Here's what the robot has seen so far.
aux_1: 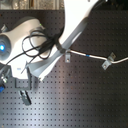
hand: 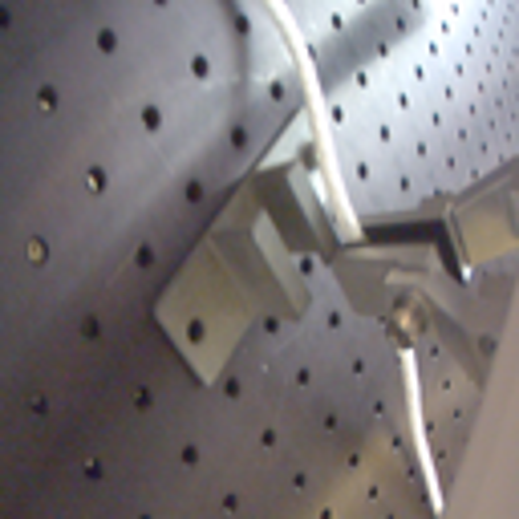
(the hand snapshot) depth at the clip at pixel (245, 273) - 0.141 metres
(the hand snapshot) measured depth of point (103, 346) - 0.125 metres
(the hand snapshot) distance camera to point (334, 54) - 0.184 metres
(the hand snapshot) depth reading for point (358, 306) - 0.137 metres
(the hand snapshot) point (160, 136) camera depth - 0.135 metres
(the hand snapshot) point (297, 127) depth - 0.164 metres
